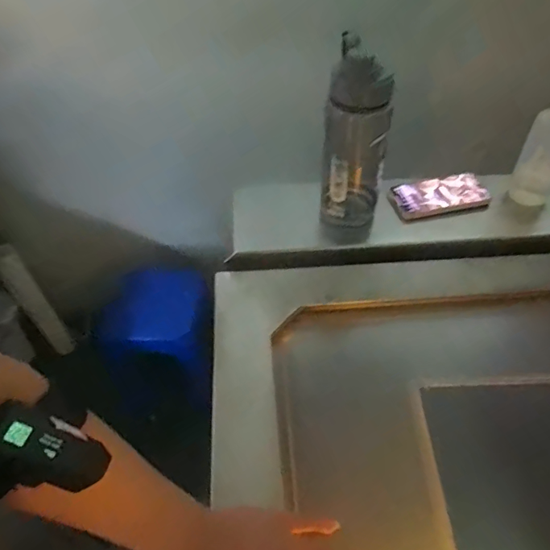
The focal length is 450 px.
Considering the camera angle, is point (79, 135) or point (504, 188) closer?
point (504, 188)

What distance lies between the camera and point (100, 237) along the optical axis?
169.4 cm

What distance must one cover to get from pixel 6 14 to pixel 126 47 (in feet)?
0.97

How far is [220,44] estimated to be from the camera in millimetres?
1440

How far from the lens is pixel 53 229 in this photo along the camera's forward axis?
5.317 ft

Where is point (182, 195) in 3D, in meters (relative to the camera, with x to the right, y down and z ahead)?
(-0.338, -0.293, 1.706)

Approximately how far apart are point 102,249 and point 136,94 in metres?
0.57

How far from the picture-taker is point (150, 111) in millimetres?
1504

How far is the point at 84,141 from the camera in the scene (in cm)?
150.1

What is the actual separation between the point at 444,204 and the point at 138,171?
1.18 meters

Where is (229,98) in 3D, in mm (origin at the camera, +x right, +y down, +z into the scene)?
(-152, -597, 1568)

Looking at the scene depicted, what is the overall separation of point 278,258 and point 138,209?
1140 mm

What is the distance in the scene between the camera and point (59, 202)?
159.5 centimetres

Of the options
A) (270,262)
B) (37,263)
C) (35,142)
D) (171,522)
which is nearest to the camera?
(171,522)

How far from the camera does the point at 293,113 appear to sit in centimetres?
168.5

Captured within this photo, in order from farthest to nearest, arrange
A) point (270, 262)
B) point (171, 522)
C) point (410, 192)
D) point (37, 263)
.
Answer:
1. point (37, 263)
2. point (410, 192)
3. point (270, 262)
4. point (171, 522)

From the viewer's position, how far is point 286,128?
5.574ft

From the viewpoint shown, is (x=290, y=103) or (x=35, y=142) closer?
(x=35, y=142)

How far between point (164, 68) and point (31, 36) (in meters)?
0.35

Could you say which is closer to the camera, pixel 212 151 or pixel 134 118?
pixel 134 118

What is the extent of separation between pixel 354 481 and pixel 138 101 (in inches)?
51.22

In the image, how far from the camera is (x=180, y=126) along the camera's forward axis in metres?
1.57

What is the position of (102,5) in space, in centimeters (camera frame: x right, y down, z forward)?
(-43.8, -69.1, 121.8)
